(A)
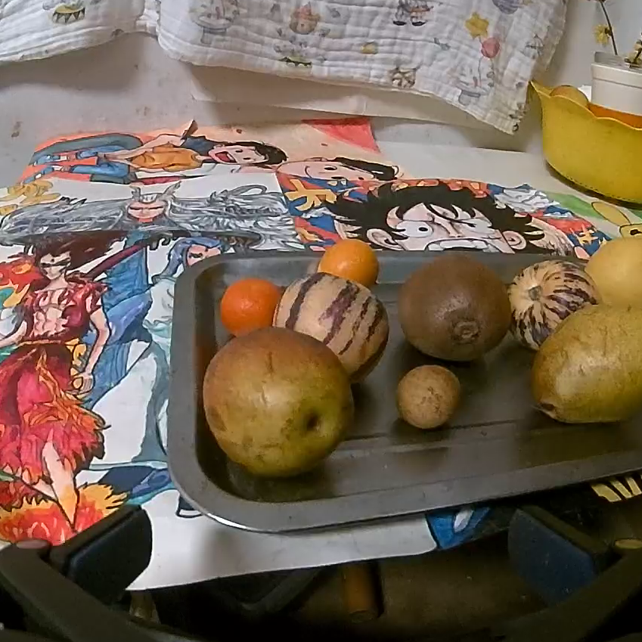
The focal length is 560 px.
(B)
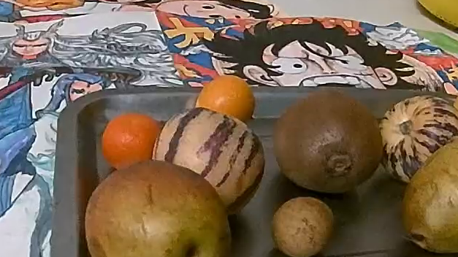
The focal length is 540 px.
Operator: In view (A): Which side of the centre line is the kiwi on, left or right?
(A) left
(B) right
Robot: (B) right
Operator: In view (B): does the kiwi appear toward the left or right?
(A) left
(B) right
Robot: (B) right
